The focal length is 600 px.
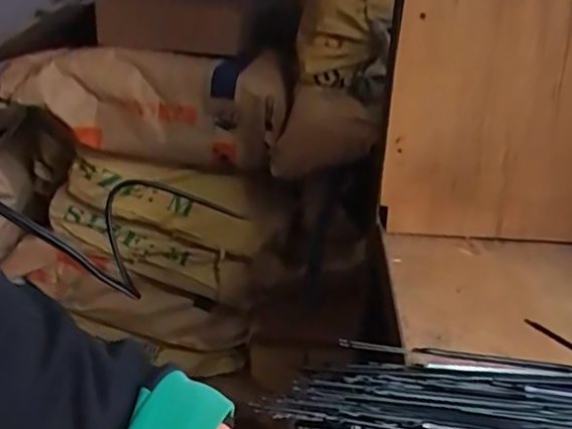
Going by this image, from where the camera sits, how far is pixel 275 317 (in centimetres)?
123.0

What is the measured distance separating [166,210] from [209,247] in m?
0.11

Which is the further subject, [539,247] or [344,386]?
[539,247]

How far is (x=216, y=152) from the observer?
109.0 centimetres

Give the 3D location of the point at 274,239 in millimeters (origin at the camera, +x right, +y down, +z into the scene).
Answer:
(-21, 46, 1122)

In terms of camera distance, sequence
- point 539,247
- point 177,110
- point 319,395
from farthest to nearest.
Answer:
1. point 177,110
2. point 539,247
3. point 319,395

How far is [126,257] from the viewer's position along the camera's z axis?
50.11 inches

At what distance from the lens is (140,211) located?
1.20 m

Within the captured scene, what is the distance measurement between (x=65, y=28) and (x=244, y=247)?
2.469 ft

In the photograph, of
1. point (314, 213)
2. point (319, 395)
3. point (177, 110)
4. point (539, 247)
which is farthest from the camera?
point (314, 213)

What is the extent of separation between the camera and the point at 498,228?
2.303 feet

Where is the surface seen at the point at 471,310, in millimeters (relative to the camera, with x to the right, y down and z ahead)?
(173, 90, 564)

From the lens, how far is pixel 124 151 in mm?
1085

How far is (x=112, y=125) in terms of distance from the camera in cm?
107.0

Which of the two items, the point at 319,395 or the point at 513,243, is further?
the point at 513,243

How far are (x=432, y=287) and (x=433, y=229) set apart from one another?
0.12 m

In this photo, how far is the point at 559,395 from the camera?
41.2 cm

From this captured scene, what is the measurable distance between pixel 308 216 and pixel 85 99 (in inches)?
18.11

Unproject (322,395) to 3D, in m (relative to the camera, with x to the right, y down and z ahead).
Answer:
(0.024, 0.119, 0.397)

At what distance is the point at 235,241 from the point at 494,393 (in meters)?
0.78

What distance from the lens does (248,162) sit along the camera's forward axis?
1.07 meters

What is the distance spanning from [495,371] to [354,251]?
69.3 centimetres

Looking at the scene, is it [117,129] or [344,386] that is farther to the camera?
[117,129]
